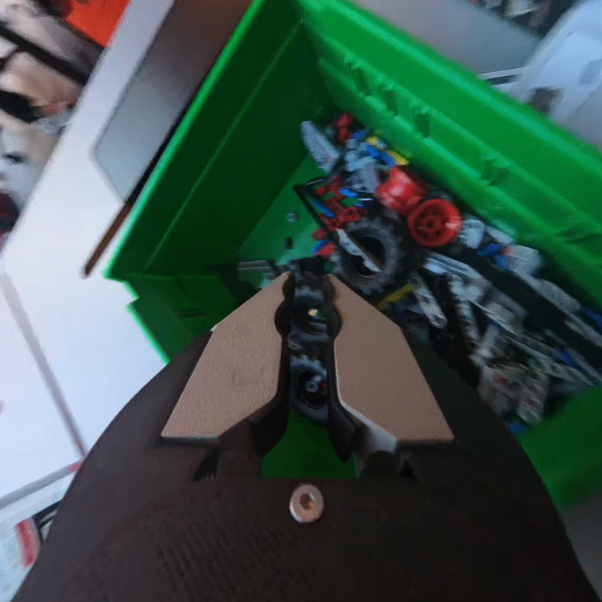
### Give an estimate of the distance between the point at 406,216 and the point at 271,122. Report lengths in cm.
11.7 cm

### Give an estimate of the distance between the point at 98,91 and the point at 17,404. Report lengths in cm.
48.5 cm

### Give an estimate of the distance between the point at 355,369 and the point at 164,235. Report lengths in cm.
19.8 cm

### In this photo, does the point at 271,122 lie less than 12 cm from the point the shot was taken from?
No

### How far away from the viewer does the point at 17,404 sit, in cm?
47.6 cm

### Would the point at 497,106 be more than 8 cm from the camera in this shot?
Yes

